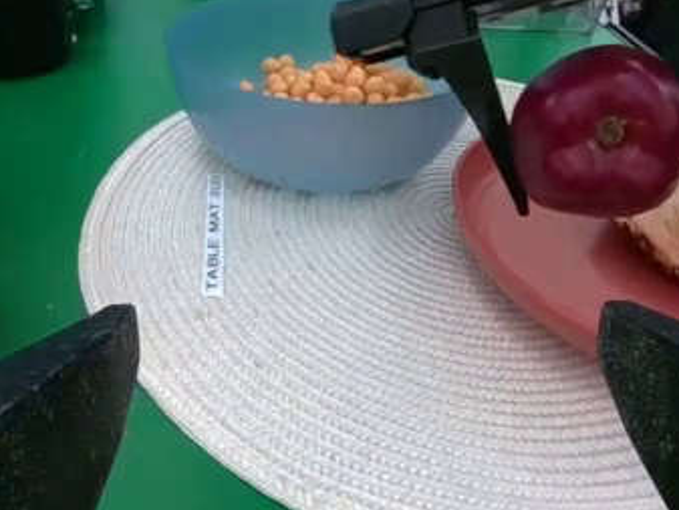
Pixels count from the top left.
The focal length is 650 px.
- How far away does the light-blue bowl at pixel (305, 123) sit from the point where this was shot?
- 29.1 cm
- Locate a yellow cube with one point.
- I can't find the yellow cube in this picture.
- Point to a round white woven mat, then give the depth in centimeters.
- (345, 353), 26.3 cm
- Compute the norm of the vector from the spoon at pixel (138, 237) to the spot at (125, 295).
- No spoon in view, so I can't say.
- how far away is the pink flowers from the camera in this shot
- I don't see any pink flowers in this image.
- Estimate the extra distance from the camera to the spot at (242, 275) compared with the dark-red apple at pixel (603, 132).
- 7.8 cm
